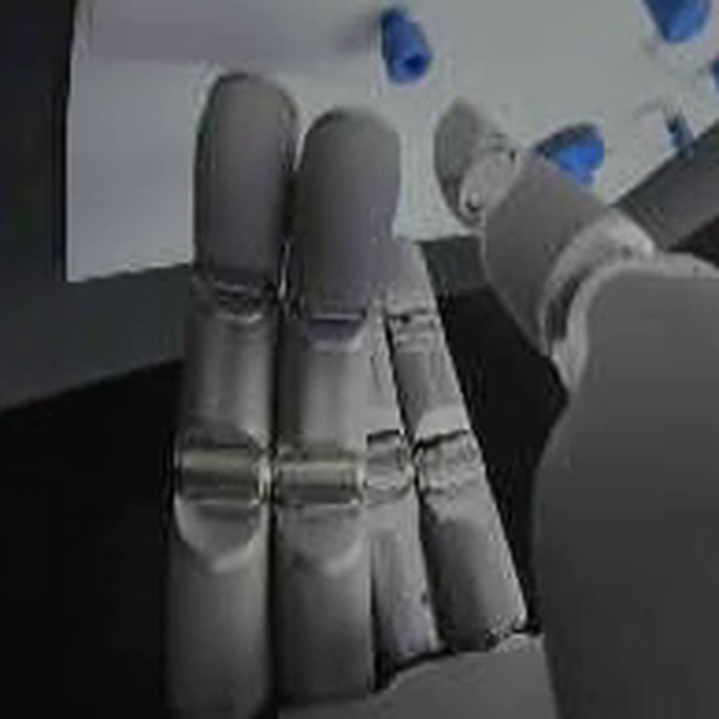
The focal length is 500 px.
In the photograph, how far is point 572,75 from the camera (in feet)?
0.65

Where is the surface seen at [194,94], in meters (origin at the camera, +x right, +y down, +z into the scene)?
(-0.054, -0.063, 0.146)

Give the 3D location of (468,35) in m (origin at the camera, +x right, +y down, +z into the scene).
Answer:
(0.034, -0.092, 0.160)

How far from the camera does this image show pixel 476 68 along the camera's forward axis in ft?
0.58

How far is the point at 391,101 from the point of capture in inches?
7.14

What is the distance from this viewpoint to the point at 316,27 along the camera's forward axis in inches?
5.46

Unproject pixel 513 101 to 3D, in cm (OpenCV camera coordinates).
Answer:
(6.5, -9.4, 20.5)

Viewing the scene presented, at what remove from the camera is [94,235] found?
0.18 metres

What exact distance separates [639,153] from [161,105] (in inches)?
12.09

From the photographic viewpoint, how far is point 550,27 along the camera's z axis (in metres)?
0.16

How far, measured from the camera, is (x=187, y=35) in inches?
4.93

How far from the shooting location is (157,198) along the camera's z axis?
0.18 meters

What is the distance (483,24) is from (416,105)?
0.04 meters

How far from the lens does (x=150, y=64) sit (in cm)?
12.8
